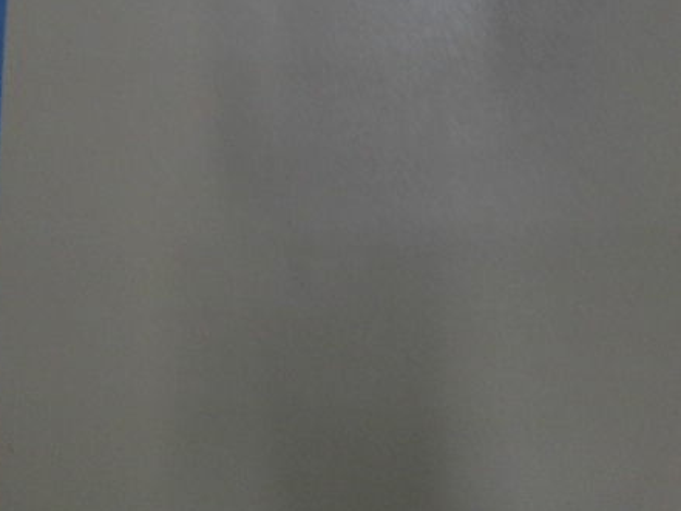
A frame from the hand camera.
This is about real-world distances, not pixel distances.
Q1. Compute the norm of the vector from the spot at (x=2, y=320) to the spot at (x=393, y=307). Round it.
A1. about 19 centimeters

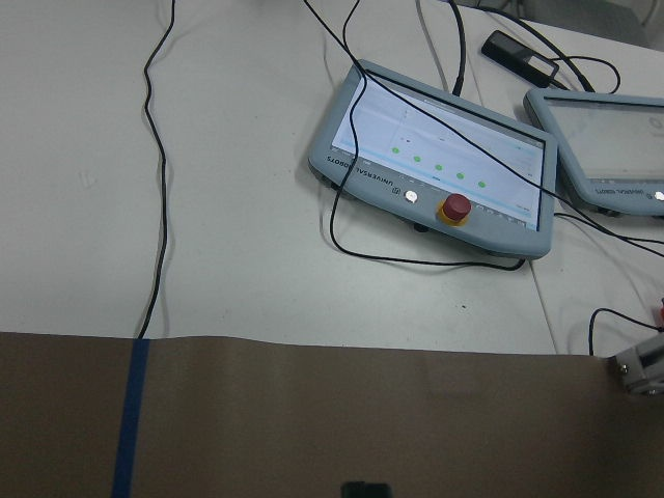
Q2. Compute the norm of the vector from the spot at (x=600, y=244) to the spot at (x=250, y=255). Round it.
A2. about 45 centimeters

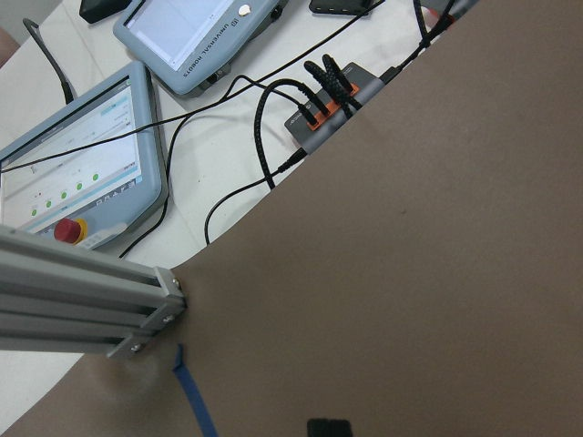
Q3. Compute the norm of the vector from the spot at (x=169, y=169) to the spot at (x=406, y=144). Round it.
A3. about 32 centimeters

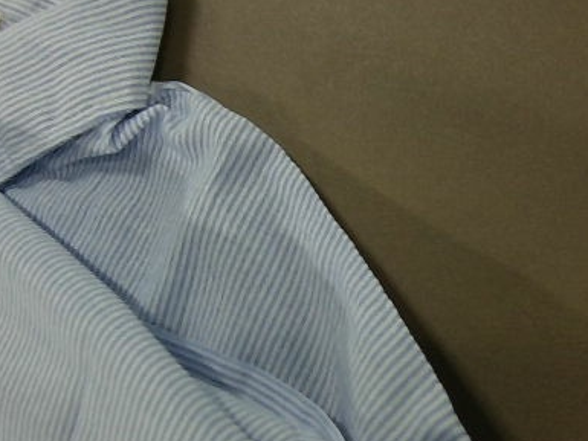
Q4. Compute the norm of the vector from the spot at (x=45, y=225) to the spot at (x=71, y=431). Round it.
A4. about 8 centimeters

